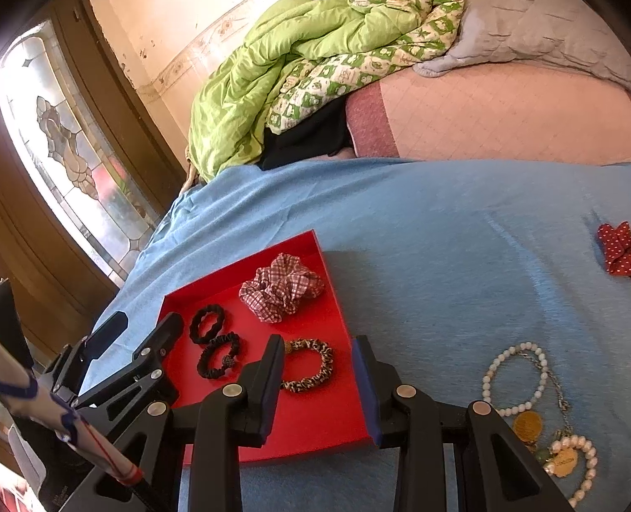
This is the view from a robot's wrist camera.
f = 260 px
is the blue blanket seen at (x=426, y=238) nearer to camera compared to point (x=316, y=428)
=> no
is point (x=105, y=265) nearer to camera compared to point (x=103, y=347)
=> no
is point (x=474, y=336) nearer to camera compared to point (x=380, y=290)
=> yes
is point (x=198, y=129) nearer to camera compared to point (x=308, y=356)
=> no
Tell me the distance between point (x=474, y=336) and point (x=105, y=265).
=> approximately 43.6 inches
